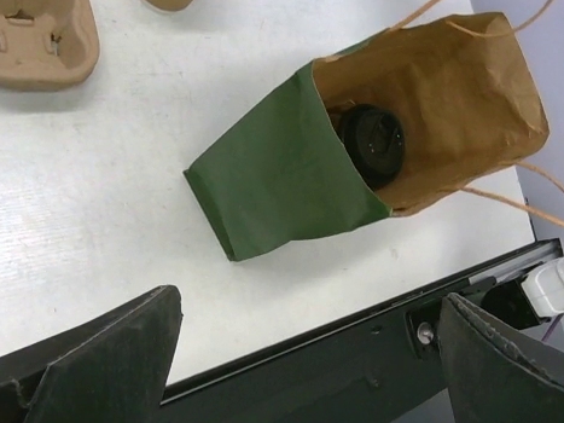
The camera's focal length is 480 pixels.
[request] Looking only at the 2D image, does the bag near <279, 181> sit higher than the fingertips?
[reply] yes
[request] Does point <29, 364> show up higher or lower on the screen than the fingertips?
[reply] lower
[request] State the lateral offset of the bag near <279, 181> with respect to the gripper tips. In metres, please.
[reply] left 0.031
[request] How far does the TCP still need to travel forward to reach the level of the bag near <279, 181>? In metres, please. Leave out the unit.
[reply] 0.183
